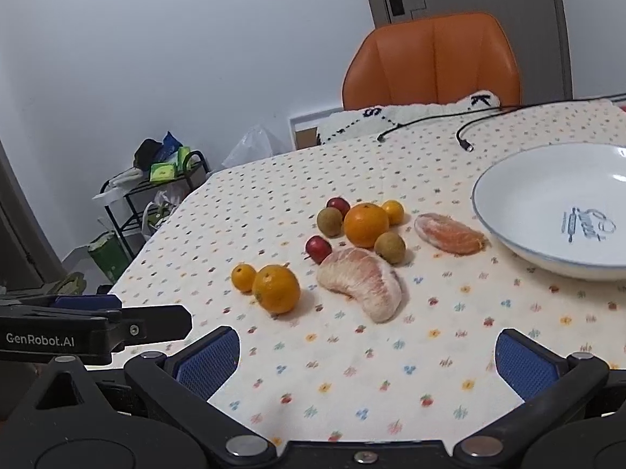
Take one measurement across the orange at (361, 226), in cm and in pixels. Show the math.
Real size: about 4.0 cm
Edge pixels: (349, 240), (380, 207)
Size in the image = sqrt((380 - 349)^2 + (240 - 207)^2) = 45 px
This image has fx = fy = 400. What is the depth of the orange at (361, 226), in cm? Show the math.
Distance from the camera = focal length * real size / size in the image = 400 * 4.0 / 45 = 35.6 cm
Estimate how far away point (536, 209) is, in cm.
34.4
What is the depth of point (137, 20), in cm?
157.8
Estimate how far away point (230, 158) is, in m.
1.703
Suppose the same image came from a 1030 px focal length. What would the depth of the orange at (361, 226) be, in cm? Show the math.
Distance from the camera = focal length * real size / size in the image = 1030 * 4.0 / 45 = 91.6 cm
